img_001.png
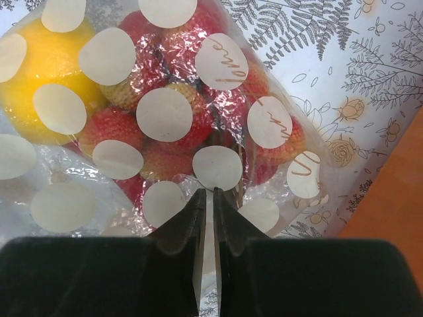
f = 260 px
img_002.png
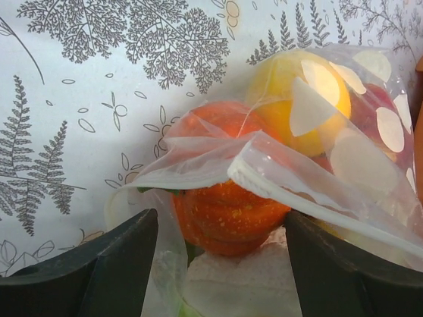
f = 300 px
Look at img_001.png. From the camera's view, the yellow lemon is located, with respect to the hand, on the left.
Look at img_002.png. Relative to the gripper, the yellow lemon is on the right.
